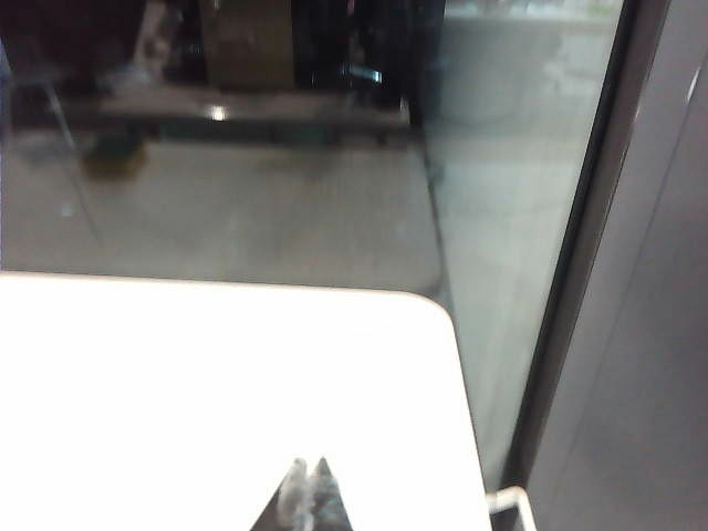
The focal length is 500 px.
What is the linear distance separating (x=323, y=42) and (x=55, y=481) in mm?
344

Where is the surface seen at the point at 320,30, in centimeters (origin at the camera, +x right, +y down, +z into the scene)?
(-3.0, -17.2, 37.3)

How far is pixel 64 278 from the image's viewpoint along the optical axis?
498 mm

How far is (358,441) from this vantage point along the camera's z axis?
0.335 metres

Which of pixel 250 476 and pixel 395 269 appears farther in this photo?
pixel 395 269

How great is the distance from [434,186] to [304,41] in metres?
0.157

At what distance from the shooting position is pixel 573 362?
0.472 m

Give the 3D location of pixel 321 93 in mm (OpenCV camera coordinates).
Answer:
(-31, -134, 398)

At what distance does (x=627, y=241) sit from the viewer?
0.406 meters

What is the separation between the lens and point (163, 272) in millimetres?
493

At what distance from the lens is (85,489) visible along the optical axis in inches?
11.82

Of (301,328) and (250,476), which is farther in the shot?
(301,328)

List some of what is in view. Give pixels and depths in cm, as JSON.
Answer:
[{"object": "table", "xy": [200, 377], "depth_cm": 38.5}]

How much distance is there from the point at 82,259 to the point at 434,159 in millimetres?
347

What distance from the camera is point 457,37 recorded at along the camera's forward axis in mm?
377

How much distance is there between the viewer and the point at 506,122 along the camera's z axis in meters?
0.410

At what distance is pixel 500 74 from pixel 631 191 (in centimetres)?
13.4
